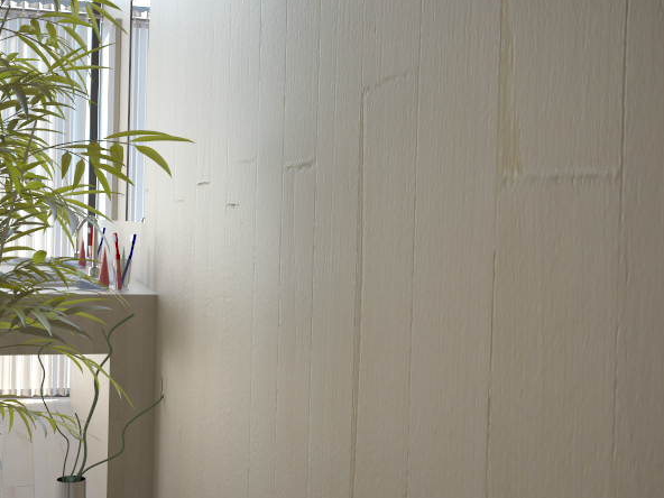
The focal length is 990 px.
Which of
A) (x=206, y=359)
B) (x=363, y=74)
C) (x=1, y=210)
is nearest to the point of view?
(x=363, y=74)

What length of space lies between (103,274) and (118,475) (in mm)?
618

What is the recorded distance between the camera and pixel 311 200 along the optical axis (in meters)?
1.39

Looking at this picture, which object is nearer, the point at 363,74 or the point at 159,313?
the point at 363,74

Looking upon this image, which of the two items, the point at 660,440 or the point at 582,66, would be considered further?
the point at 582,66

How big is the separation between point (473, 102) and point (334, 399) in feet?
1.68

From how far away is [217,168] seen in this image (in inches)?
81.6

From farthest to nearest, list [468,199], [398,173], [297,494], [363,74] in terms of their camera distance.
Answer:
[297,494] → [363,74] → [398,173] → [468,199]

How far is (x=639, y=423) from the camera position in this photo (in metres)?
0.65

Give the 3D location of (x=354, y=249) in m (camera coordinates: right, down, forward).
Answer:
(0.03, 0.00, 1.20)

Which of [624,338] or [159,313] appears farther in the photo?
[159,313]

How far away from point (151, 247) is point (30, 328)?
1.33 metres

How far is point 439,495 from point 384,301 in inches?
9.4

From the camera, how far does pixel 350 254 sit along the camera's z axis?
1.22m

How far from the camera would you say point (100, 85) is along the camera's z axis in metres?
5.37

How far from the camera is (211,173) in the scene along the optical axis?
2134 millimetres

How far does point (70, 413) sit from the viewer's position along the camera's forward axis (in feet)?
16.3

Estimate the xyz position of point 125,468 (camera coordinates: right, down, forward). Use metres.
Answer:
(-0.61, 0.65, 2.94)

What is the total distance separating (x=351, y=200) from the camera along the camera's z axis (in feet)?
4.00

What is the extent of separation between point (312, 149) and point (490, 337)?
0.60m

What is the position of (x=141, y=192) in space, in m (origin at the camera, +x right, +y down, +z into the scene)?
(-0.66, -0.20, 3.42)

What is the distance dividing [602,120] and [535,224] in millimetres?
116

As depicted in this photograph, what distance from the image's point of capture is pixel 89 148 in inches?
67.1
